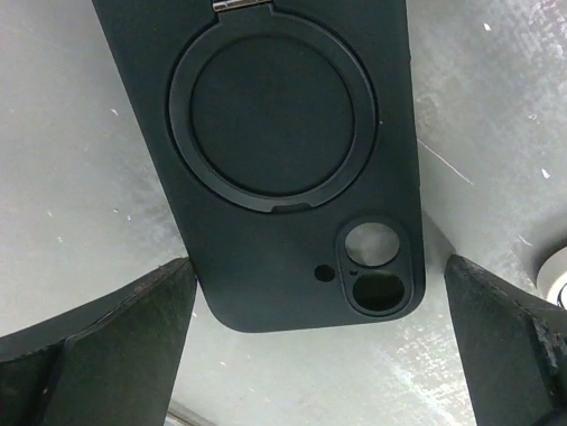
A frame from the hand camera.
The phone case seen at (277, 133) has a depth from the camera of 0.118 m.
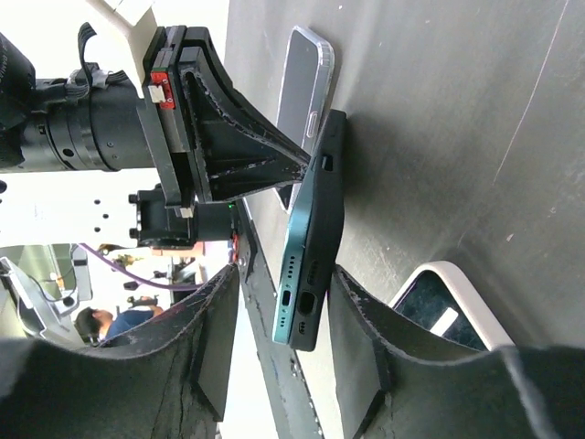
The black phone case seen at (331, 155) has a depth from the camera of 0.179 m.
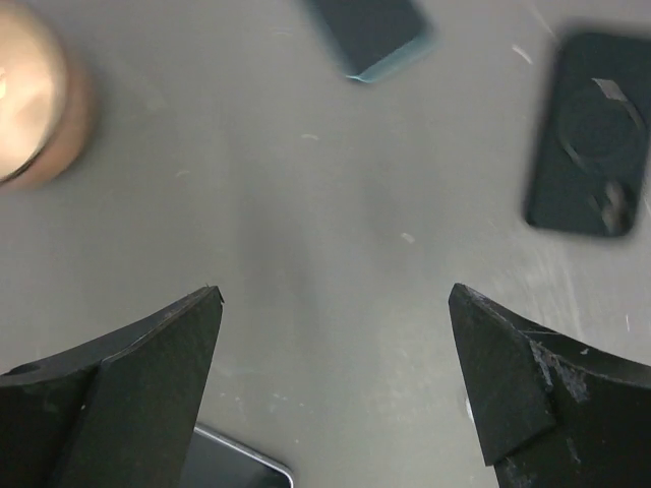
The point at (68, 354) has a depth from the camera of 0.086 m.
